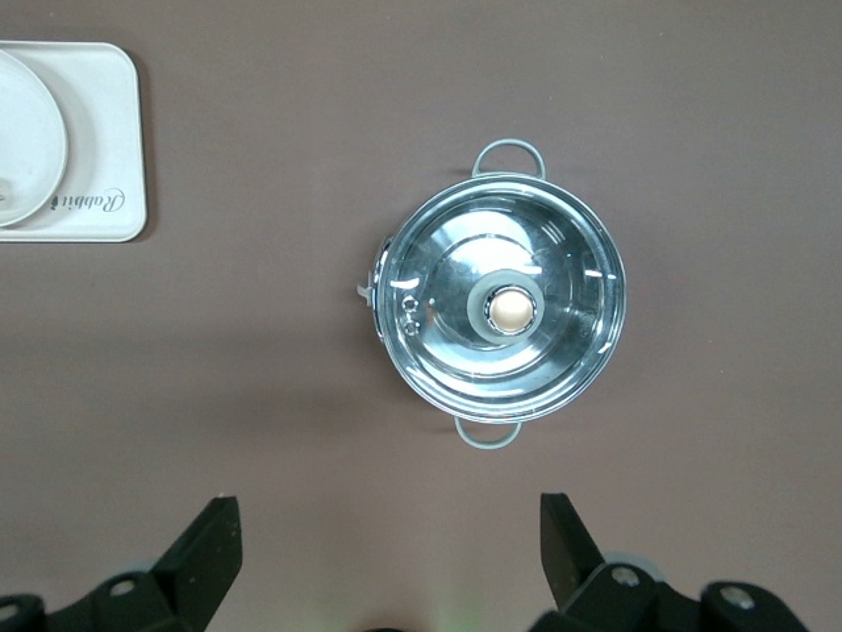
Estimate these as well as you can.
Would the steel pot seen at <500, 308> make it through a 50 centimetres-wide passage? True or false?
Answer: true
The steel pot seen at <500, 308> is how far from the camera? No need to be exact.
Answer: about 0.44 metres
